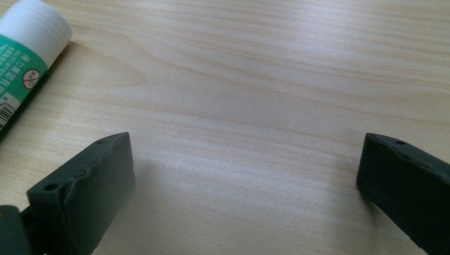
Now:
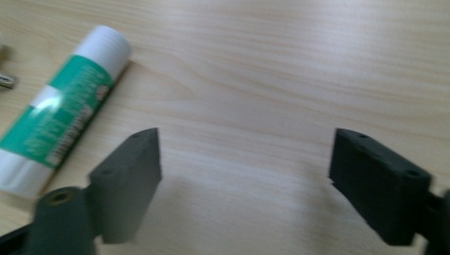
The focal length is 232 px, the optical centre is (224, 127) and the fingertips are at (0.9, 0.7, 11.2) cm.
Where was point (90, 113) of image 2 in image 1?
[17, 104]
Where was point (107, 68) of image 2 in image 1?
[36, 49]
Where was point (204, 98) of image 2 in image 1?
[158, 83]
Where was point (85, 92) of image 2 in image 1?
[4, 79]
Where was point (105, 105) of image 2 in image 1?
[39, 95]
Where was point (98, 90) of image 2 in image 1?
[25, 76]
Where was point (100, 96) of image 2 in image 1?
[29, 83]
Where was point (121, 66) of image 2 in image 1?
[59, 48]
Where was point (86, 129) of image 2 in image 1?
[14, 123]
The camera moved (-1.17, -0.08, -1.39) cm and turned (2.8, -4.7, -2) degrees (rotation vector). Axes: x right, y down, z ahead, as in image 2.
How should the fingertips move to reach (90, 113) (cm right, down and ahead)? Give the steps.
Same point in image 1: (17, 104)
Lens distortion: small
Without the rotation = (17, 104) rotated by (-2.8, 4.7, 2) degrees = (50, 110)
Disparity in x = 50 - 90 = -40 px
Pixels from centre = 50 - 224 = -174 px
Depth = (focal length * move right - pixels from centre * move ahead) / disparity = (232 * (-1.17) - (-174) * (-1.39)) / (-40) = (-271.44 - 241.86) / (-40) = -513.3 / (-40) = 12.8 cm
Right of the camera = (x - centre x) * depth / focal length = (90 - 224) * 12.8 / 232 = -7.4 cm
Down from the camera = (y - centre y) * depth / focal length = (113 - 127) * 12.8 / 232 = -0.8 cm
Offset = (right, down, depth) - fingertips = (-7.4, -0.8, 12.8) - (0.9, 0.7, 11.2) = (-8.3, -1.5, 1.6) cm
Is that point where the fingertips would close? no
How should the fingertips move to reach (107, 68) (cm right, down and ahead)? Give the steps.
Same point in image 1: (36, 49)
Lens distortion: small
Without the rotation = (36, 49) rotated by (-2.8, 4.7, 2) degrees = (70, 60)
Disparity in x = 70 - 107 = -37 px
Pixels from centre = 70 - 224 = -154 px
Depth = (focal length * move right - pixels from centre * move ahead) / disparity = (232 * (-1.17) - (-154) * (-1.39)) / (-37) = (-271.44 - 214.06) / (-37) = -485.5 / (-37) = 13.1 cm
Right of the camera = (x - centre x) * depth / focal length = (107 - 224) * 13.1 / 232 = -6.6 cm
Down from the camera = (y - centre y) * depth / focal length = (68 - 127) * 13.1 / 232 = -3.3 cm
Offset = (right, down, depth) - fingertips = (-6.6, -3.3, 13.1) - (0.9, 0.7, 11.2) = (-7.5, -4.0, 1.9) cm
Is that point where the fingertips would close? no
